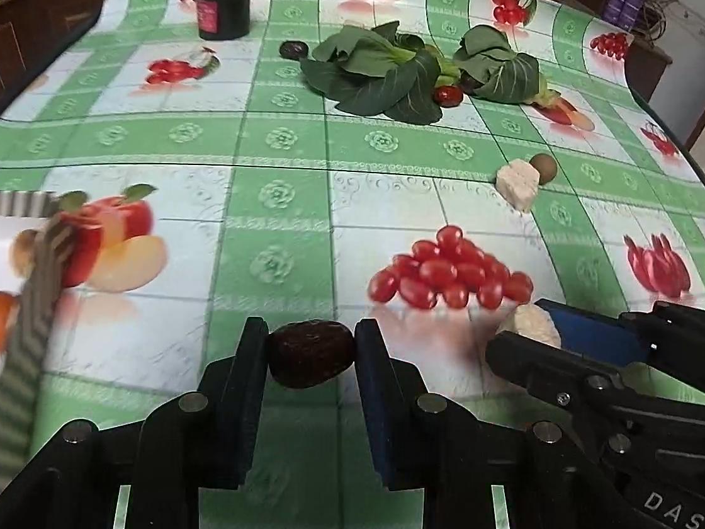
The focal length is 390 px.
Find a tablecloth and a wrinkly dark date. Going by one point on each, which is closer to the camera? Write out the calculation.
Tablecloth: pixel (283, 181), depth: about 23.0 cm
Wrinkly dark date: pixel (310, 354), depth: about 11.0 cm
Compare the depths: 11.0 < 23.0
Closer to the camera: wrinkly dark date
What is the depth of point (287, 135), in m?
0.257
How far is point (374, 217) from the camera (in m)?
0.216
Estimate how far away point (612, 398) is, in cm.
8.0
